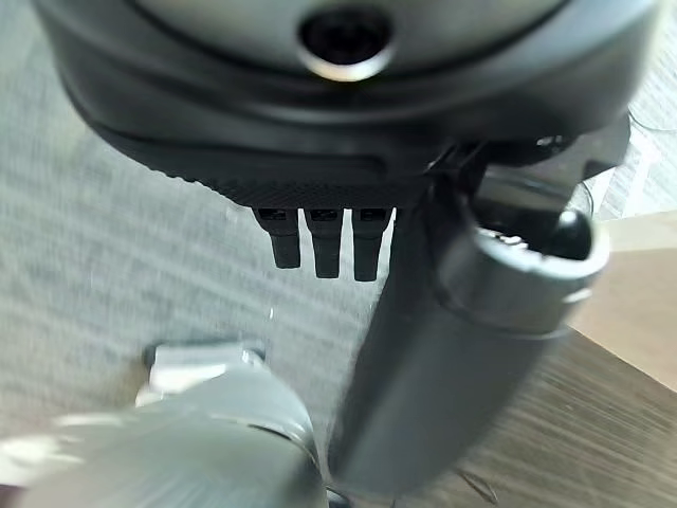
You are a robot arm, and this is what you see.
> In terms of distance to the camera, which is greater: the spot at [591, 417] or the spot at [467, 448]?
spot at [591, 417]
> If I'm looking through this camera, how far away is the spot at [310, 356]? Report lengths in metres.
0.587
> Distance from camera: which is greater, the spot at [423, 258] or the spot at [204, 225]?
spot at [204, 225]
> Please give distance of the spot at [343, 297] from the spot at [591, 417]. Report lengths in metres.
0.758
> Hey, which is nearer the camera, the spot at [343, 297] or the spot at [431, 274]?
spot at [431, 274]
> Distance between the spot at [204, 225] and the spot at [467, 448] please
Report lengths in metres.
0.529
